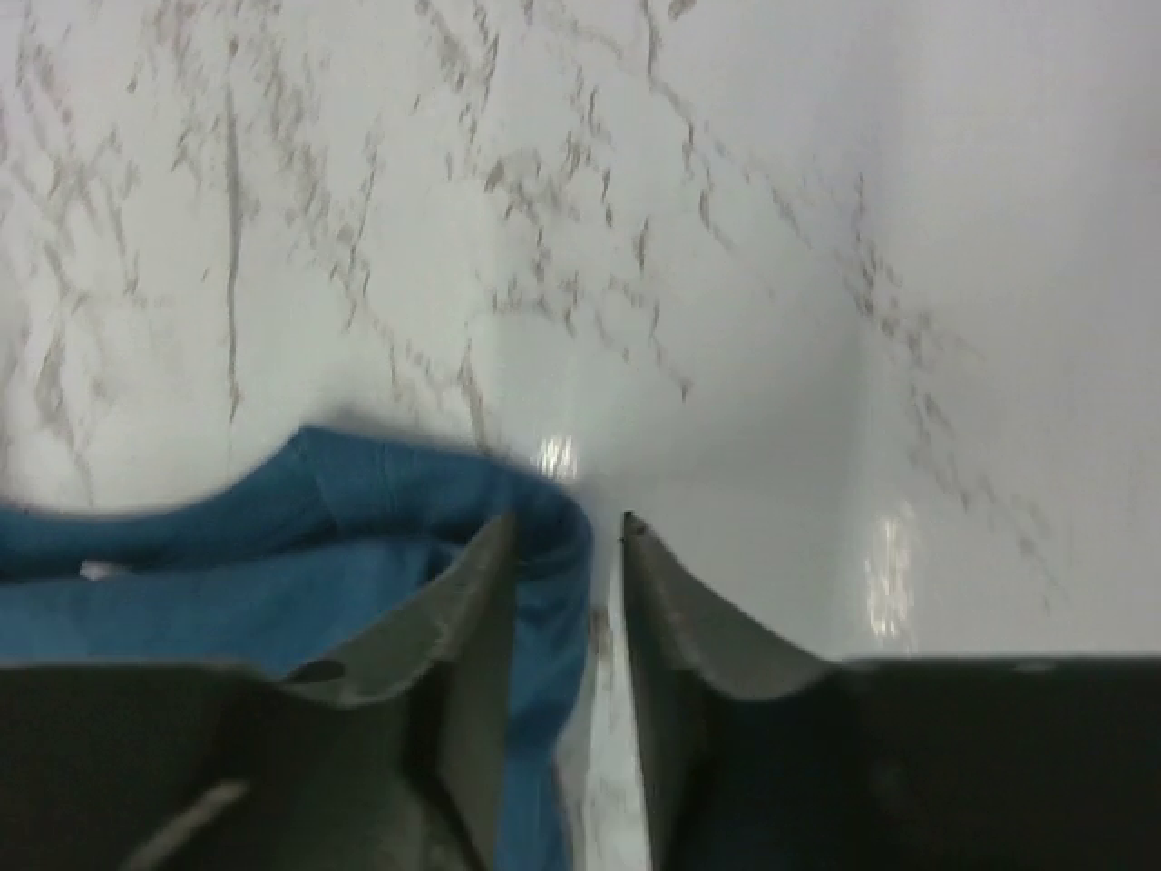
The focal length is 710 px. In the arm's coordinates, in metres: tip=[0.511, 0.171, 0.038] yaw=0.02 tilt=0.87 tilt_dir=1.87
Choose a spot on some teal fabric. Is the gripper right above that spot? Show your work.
Teal fabric: at (263, 572)
Going straight down, the gripper lands at: (593, 522)
Gap right in the picture ≈ -0.080 m
Gap up in the picture ≈ -0.013 m
Picture right, in the arm's axes = (cos(yaw), sin(yaw)) = (cos(0.02), sin(0.02)) = (1.000, 0.020)
Picture up, in the arm's axes = (-sin(yaw), cos(yaw)) = (-0.020, 1.000)
Move = gap right · picture right + gap up · picture up = -0.080 · (1.000, 0.020) + (-0.013) · (-0.020, 1.000) = (-0.080, -0.015) m
Target = tip + move = (0.511, 0.171) + (-0.080, -0.015) = (0.431, 0.156) m
Length of the move = √((-0.080)² + (-0.015)²) = 0.081 m
Lined up (within 0.02 m)? 0.081 ≥ 0.02, so no
